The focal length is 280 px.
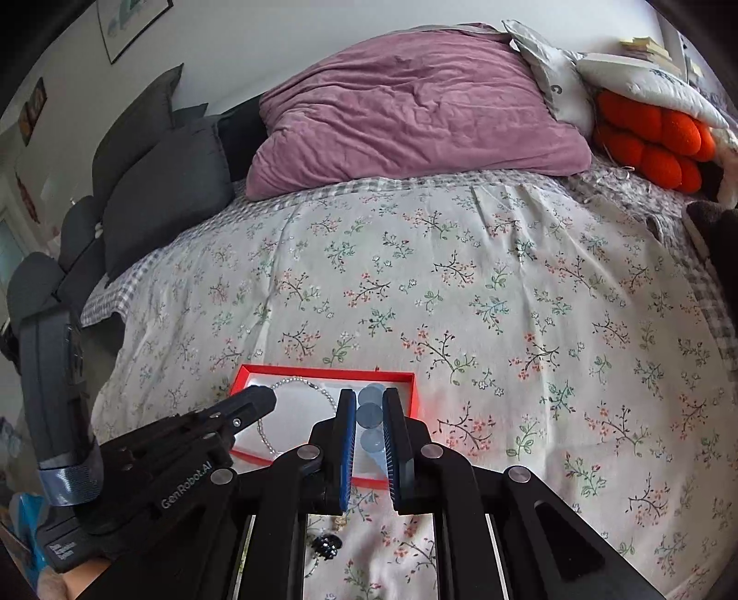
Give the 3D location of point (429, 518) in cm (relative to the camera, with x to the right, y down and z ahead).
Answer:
(4.9, 16.0, 19.3)

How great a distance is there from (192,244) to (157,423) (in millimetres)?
584

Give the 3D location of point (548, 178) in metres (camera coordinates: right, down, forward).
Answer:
(0.380, -0.312, 0.460)

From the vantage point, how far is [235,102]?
0.737 meters

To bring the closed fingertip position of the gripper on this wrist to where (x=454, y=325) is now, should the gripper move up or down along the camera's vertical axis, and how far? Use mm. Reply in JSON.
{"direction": "up", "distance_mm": 36}

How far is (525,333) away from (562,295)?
0.264 feet

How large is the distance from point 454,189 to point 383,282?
0.226 metres

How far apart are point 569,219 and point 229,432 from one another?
0.489 m

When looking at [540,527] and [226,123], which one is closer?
[540,527]

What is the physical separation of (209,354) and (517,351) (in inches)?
15.73

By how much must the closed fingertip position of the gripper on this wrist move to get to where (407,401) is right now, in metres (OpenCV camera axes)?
(0.030, 0.027, 0.101)

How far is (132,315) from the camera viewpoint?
22.25 inches

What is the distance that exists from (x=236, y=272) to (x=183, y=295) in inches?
6.41

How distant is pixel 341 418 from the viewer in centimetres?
9.6

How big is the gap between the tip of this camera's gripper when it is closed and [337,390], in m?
0.132

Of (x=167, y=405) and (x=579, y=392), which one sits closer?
(x=579, y=392)

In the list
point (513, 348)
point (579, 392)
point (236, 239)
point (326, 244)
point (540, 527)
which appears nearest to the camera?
point (540, 527)

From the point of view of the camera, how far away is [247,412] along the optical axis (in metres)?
0.154

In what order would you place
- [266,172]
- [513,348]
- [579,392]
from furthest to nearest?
[266,172]
[513,348]
[579,392]

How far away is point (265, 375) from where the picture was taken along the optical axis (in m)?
0.278

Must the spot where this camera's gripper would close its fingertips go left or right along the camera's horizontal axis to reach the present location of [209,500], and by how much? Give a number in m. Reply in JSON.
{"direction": "left", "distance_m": 0.042}

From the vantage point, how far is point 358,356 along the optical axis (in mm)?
312

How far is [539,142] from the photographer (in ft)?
1.402

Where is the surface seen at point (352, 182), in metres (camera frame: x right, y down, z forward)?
(-0.036, -0.285, 0.519)

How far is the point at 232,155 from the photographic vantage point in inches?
29.88

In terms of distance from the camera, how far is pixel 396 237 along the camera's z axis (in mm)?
385

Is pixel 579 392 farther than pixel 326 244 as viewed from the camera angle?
No
